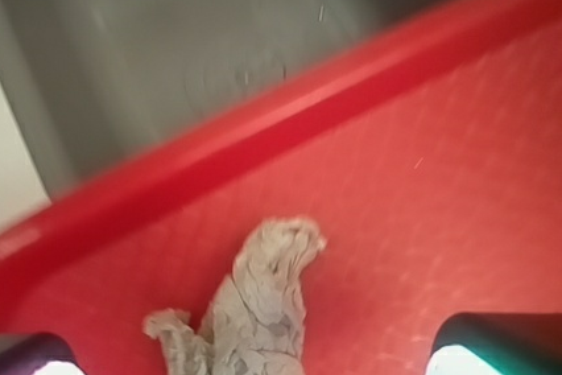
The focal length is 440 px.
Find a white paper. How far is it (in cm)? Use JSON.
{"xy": [240, 358], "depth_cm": 10.6}
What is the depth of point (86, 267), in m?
0.145
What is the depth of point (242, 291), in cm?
11.4
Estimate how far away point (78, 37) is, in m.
0.197
